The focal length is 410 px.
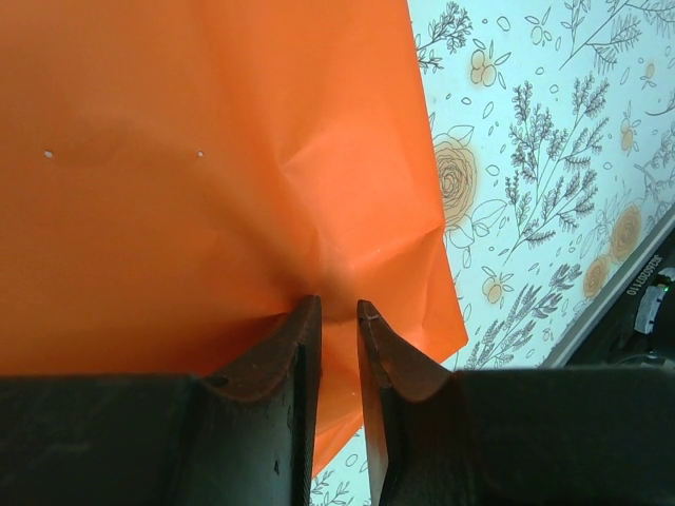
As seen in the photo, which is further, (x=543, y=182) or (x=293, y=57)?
(x=543, y=182)

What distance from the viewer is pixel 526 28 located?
7.33 inches

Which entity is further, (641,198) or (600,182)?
(641,198)

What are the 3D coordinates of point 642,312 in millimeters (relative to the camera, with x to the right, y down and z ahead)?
(222, 42, 293)

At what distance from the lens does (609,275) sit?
0.920ft

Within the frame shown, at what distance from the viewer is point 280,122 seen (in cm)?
12.5

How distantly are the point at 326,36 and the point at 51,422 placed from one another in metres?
0.129

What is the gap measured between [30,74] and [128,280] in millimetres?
53

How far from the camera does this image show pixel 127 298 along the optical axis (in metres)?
0.110

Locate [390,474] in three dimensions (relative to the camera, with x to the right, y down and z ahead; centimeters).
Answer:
(0.9, 3.4, 6.3)

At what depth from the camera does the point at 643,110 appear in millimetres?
256

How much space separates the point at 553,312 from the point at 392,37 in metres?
0.194

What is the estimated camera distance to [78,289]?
0.104 metres

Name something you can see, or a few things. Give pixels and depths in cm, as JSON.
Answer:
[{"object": "orange paper", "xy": [212, 158], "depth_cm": 11.4}]

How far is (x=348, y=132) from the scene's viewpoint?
0.140 m

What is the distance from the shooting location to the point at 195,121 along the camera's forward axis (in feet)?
0.364

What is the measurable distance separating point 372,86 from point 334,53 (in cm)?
1.8

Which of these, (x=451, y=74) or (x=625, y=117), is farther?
(x=625, y=117)
